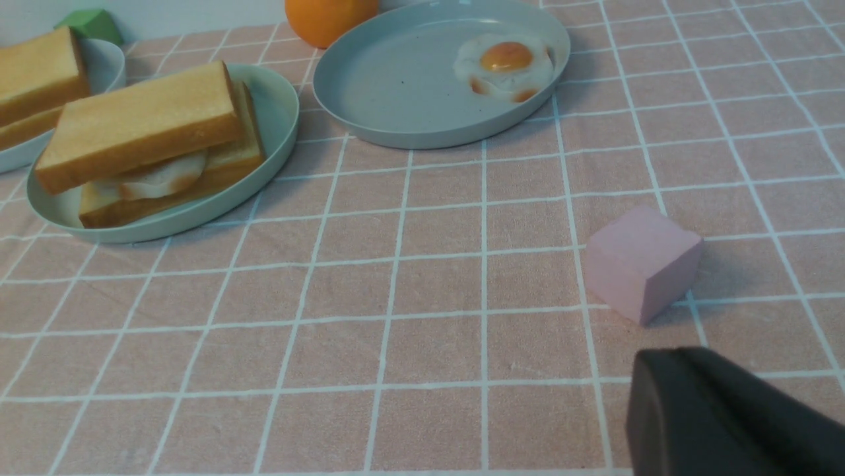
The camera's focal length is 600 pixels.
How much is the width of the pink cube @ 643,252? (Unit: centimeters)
5.0 cm.
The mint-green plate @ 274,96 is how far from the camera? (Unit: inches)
17.6 in.
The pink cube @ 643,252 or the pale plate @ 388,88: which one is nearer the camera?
The pink cube.
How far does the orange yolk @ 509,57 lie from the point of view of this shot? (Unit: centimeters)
43.9 cm.
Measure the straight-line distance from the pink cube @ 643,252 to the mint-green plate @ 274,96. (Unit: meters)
0.306 m.
